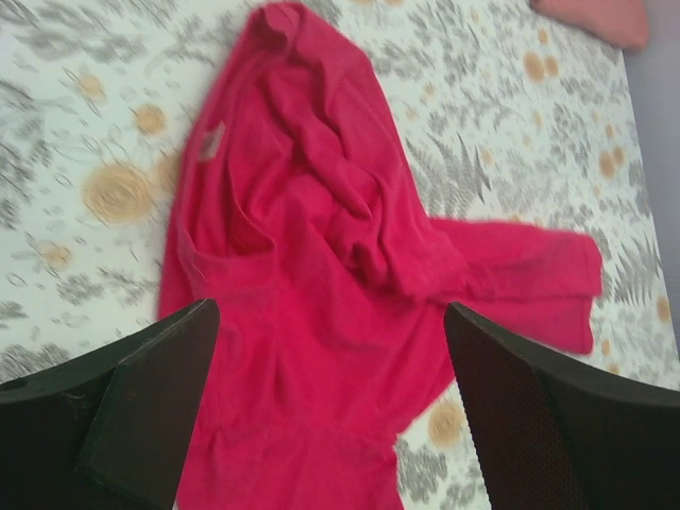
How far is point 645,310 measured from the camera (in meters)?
0.588

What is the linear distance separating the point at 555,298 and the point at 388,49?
0.314 meters

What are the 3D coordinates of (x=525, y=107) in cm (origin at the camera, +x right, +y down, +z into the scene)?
(23.0, -17.9, 49.1)

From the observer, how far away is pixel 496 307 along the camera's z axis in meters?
0.408

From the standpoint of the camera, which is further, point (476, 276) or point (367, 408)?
point (476, 276)

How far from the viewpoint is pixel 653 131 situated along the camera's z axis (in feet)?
2.084

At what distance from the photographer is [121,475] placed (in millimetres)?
84

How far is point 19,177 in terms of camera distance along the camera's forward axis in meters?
0.235

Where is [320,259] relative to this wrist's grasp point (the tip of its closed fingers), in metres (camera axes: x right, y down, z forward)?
(-0.007, -0.017, 0.150)

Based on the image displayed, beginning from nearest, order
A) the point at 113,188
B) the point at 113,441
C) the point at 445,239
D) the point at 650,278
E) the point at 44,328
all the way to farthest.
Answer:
the point at 113,441 → the point at 44,328 → the point at 113,188 → the point at 445,239 → the point at 650,278

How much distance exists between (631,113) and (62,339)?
30.58 inches

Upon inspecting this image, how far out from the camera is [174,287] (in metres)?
0.269

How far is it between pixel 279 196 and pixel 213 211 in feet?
0.157

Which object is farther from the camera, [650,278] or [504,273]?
[650,278]

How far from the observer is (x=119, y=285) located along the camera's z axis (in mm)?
255

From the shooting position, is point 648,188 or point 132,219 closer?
point 132,219

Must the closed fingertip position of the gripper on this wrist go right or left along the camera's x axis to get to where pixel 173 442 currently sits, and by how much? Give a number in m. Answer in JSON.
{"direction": "left", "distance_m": 0.041}

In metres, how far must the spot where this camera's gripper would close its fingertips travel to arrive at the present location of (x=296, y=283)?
0.159

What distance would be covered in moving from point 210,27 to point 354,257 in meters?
0.200

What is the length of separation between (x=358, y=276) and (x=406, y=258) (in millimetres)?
40

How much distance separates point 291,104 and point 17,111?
17.1 cm

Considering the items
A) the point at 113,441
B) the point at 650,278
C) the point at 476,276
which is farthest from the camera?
the point at 650,278

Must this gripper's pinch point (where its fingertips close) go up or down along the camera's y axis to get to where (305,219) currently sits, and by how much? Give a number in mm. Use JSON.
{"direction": "up", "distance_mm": 46}

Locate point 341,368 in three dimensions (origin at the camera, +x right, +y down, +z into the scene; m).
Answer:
(0.008, 0.084, 0.322)

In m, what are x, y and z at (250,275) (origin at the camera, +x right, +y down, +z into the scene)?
(-0.051, 0.011, 0.263)

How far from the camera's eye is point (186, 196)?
268mm

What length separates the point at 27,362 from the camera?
22.8 centimetres
